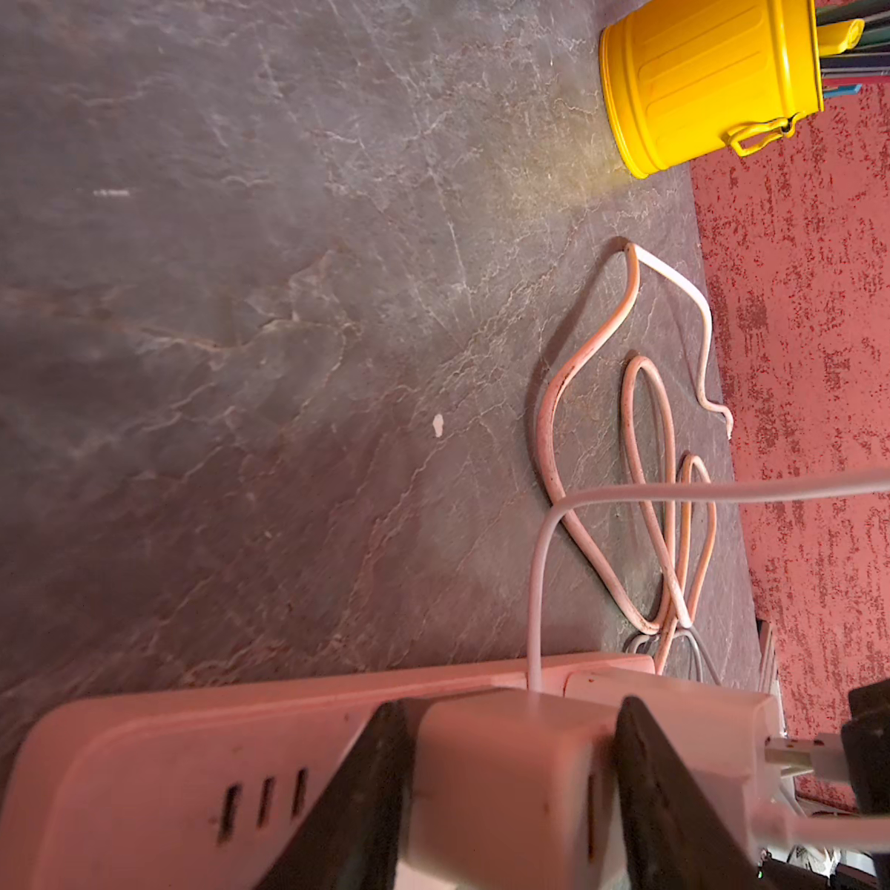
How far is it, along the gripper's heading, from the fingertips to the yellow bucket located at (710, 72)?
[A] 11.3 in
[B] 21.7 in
A
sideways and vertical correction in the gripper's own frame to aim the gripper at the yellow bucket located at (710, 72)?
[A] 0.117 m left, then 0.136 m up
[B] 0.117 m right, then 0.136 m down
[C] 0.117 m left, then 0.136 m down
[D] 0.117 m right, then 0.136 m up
D
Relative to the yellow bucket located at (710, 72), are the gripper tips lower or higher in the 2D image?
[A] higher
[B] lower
B
